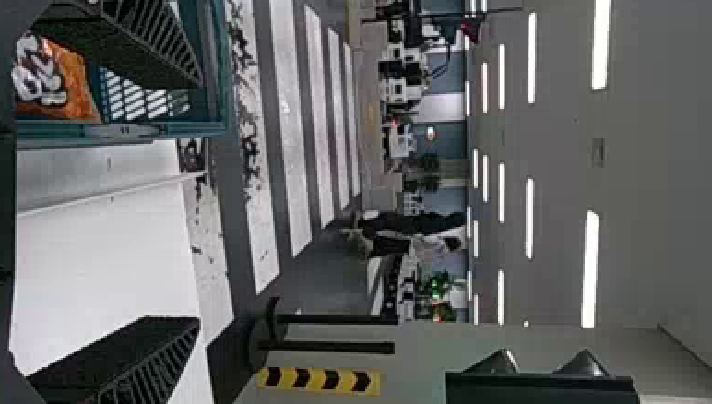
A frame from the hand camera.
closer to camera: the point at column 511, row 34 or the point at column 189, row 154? point at column 189, row 154
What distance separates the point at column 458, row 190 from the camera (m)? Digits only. 12.09
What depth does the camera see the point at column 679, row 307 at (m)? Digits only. 2.58
